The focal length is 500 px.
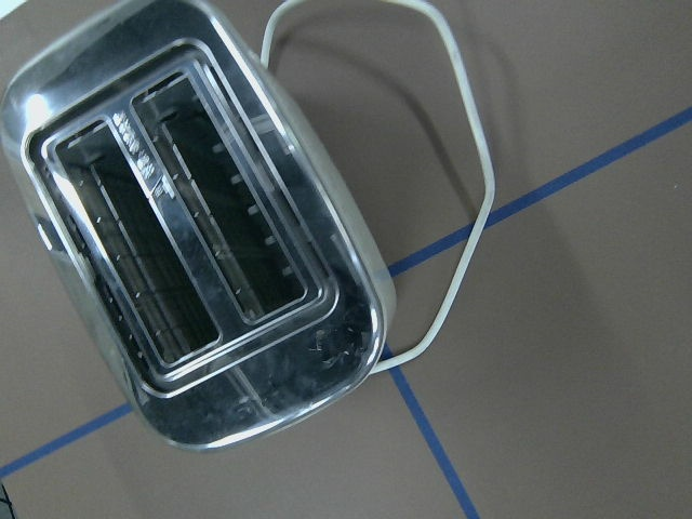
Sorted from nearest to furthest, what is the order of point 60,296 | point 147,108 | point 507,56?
1. point 147,108
2. point 507,56
3. point 60,296

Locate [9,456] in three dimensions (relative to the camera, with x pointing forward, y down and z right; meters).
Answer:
(0.486, 0.191, -0.329)

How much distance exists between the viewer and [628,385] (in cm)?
40.6

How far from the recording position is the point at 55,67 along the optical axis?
27.1 cm

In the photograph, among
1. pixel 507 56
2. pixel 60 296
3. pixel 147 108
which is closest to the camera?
pixel 147 108

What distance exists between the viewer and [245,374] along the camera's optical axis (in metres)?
0.260

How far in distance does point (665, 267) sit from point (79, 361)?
522 millimetres

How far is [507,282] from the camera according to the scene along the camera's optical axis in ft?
1.372

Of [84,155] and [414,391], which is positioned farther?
[414,391]

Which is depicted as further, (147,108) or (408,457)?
(408,457)

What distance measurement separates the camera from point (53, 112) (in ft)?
0.896

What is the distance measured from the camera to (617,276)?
0.406 m

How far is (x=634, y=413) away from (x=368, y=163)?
11.80 inches

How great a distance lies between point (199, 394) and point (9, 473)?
0.364 meters

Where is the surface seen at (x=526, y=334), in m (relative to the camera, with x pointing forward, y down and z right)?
(0.417, 0.061, 0.149)

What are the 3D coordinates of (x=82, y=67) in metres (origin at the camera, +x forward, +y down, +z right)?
(0.270, -0.105, -0.142)

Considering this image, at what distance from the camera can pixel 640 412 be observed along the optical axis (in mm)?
405

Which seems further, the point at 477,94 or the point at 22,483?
the point at 22,483

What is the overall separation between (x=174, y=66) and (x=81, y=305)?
0.138m

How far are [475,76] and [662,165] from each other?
0.166m

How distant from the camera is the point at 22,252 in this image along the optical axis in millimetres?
483

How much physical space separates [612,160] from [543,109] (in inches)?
2.72

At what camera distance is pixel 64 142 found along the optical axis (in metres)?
0.276
